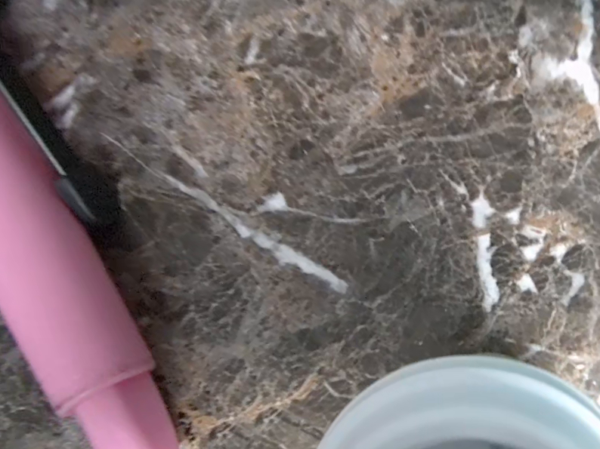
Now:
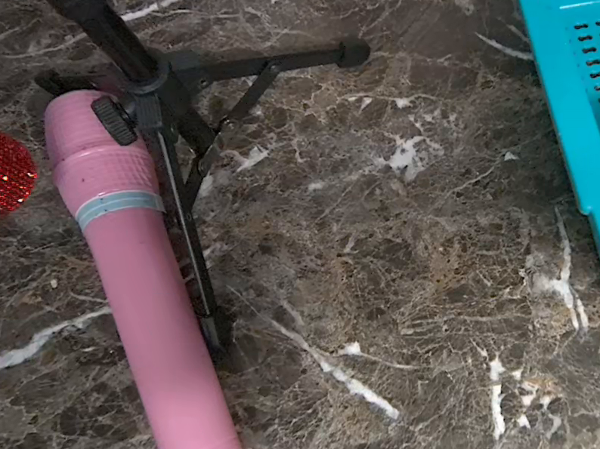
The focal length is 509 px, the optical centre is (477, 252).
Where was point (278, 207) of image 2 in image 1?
[149, 10]
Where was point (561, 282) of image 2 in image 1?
[579, 64]
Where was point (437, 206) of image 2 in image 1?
out of view
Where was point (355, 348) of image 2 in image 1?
[279, 201]
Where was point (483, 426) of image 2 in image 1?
[467, 295]
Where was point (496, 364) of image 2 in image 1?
[480, 203]
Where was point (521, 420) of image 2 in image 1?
[522, 282]
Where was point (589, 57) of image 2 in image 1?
out of view
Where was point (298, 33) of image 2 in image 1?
out of view
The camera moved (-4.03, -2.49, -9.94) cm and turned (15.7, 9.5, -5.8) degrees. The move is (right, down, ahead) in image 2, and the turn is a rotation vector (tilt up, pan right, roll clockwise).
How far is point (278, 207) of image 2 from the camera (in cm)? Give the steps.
Same point in image 1: (149, 10)
Lens distortion: small, but non-square pixels can throw off triangulation
Estimated depth ≈ 29.6 cm
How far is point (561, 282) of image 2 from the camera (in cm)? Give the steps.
Same point in image 1: (579, 64)
Lens distortion: small, but non-square pixels can throw off triangulation
Estimated depth ≈ 29.5 cm
